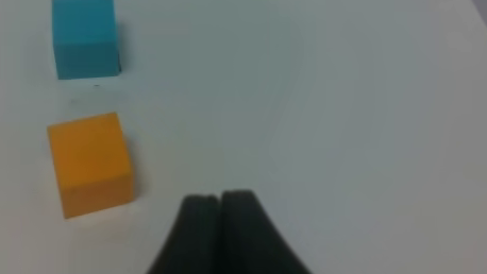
Would tapping the blue cube at pixel column 85, row 30 from the right move it closer to the middle of the image?
Answer:
No.
To reach the small plain orange cube at pixel column 95, row 174 from the image centre, should the gripper move away from or towards the image's left edge?
Answer:
Towards.
